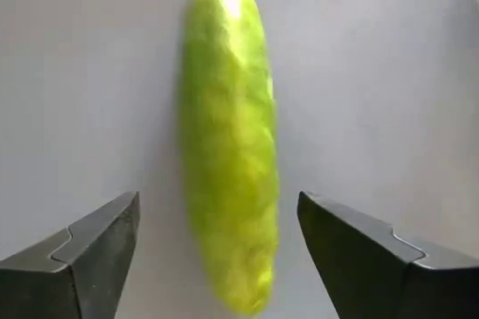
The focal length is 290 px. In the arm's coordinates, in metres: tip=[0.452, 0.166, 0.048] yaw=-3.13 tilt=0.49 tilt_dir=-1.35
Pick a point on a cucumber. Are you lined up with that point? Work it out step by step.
Cucumber: pixel (229, 151)
Spot straight below the gripper: (228, 207)
Error right in the picture ≈ 0.000 m
Error up in the picture ≈ 0.024 m
Picture right, in the arm's axes = (cos(yaw), sin(yaw)) = (cos(-3.13), sin(-3.13)) = (-1.000, -0.012)
Picture up, in the arm's axes = (-sin(yaw), cos(yaw)) = (0.012, -1.000)
Move = error right * picture right + error up * picture up = 0.000 * (-1.000, -0.012) + 0.024 * (0.012, -1.000) = (0.000, -0.024) m
New position = tip + move = (0.452, 0.166) + (0.000, -0.024) = (0.452, 0.142) m
Length of the move = sqrt(0.000^2 + (-0.024)^2) = 0.024 m
Lined up (within 0.02 m)? 0.024 >= 0.02, so no
